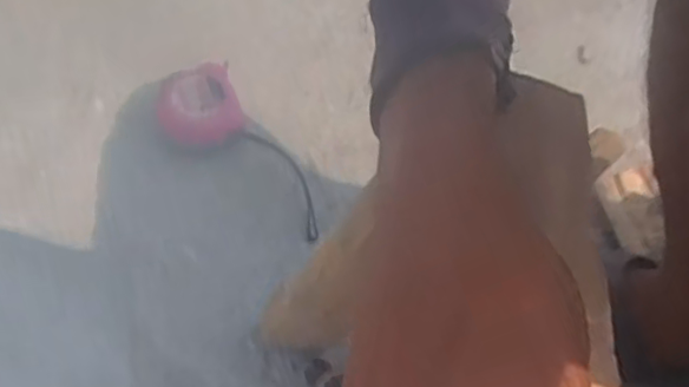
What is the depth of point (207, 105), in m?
0.63
